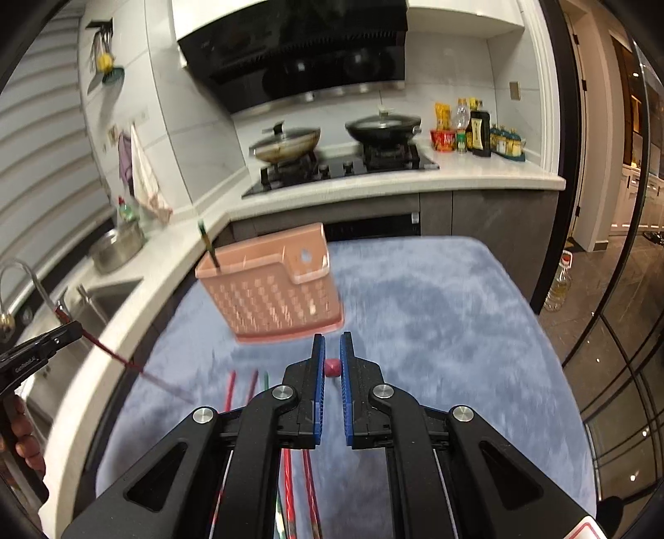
The distance from the camera to the blue fuzzy cloth at pixel <436, 314> is 0.355 m.
The distance from the camera to the pink slotted utensil holder at pixel <270, 290> is 0.336 m.
The distance from the camera to point <349, 99> is 1.060 m.
The distance from the camera to point <349, 86> is 0.963 m.
The distance from the camera to point <457, 275> is 0.419 m.
